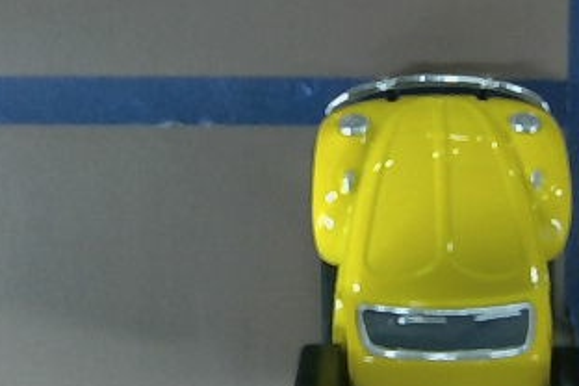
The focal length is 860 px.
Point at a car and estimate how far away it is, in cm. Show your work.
Pixel: (440, 180)
Edge pixels: (334, 303), (552, 303)
Size in pixels = 552 - 334 = 218 px
Actual size ≈ 3.6 cm
Depth = focal length × actual size / size in pixels = 860 × 3.6 / 218 = 14.2 cm
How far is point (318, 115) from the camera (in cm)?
17.7
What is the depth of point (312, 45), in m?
0.176
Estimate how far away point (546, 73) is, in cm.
17.6
